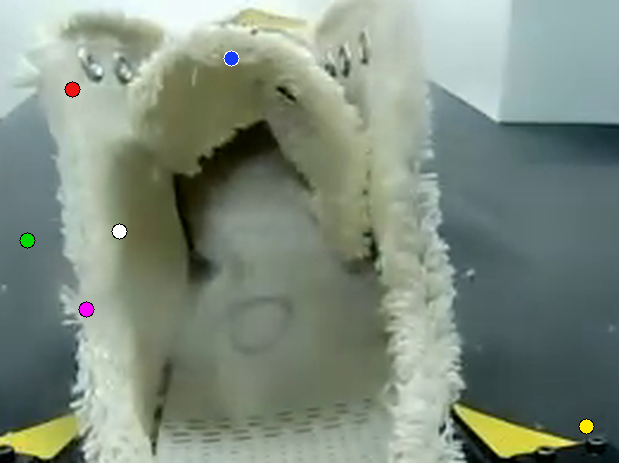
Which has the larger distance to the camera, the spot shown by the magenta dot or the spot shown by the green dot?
The spot shown by the green dot

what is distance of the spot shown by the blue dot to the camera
11.1 centimeters

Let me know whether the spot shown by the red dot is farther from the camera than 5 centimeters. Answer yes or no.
Yes

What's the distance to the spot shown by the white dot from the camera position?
10.2 centimeters

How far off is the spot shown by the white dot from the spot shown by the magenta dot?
2.1 centimeters

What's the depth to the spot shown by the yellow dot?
12.4 centimeters

